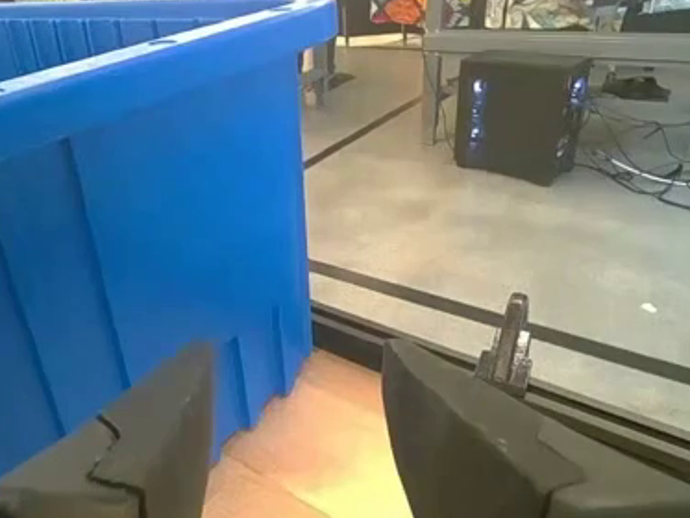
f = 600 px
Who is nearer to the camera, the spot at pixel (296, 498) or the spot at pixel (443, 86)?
spot at pixel (296, 498)
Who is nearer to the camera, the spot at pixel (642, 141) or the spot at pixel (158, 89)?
spot at pixel (158, 89)
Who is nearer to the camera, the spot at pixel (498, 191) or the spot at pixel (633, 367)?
spot at pixel (633, 367)
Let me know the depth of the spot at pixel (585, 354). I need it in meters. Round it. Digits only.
1.7
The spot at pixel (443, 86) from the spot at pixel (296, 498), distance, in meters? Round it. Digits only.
3.1
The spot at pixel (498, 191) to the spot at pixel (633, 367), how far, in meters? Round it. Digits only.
1.2
